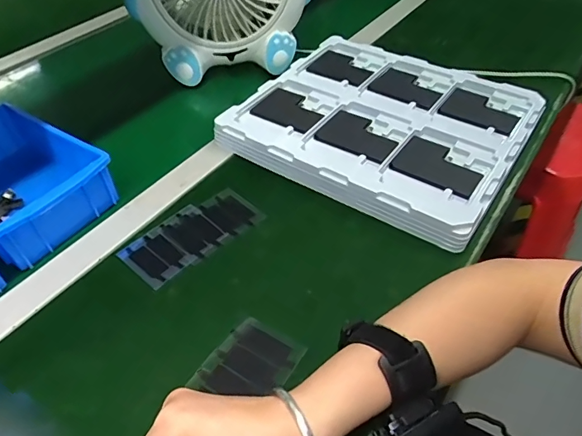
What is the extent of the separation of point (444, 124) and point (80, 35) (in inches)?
22.46

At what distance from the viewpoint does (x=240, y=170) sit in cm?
54.2

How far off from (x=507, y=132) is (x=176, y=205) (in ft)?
1.333

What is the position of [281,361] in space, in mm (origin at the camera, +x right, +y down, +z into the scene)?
(-8, 116, 361)

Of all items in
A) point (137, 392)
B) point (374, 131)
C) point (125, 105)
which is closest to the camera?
point (137, 392)

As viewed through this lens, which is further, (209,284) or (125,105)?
(125,105)

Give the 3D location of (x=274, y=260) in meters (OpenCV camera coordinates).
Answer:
(-0.016, 0.041, 0.438)

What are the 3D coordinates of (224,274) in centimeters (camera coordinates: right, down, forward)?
(-6.3, 5.3, 42.3)

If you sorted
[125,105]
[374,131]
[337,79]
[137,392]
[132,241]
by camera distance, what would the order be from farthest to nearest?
1. [125,105]
2. [337,79]
3. [374,131]
4. [132,241]
5. [137,392]

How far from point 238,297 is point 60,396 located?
0.517 ft

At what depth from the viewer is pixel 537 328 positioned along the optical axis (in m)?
0.337

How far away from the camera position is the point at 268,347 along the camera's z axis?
37.0 centimetres

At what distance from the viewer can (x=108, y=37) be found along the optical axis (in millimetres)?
704

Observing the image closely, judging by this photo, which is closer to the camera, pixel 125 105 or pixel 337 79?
pixel 337 79

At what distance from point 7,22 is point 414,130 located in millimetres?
991

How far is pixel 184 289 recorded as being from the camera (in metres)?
0.412

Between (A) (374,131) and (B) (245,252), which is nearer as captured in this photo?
(B) (245,252)

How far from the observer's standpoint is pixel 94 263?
1.447ft

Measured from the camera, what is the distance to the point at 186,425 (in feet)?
0.762

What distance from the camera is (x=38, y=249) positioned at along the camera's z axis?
43.1 centimetres

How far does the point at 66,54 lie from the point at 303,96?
1.352 ft

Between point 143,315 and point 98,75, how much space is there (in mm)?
515

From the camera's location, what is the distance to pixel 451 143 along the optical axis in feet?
1.725
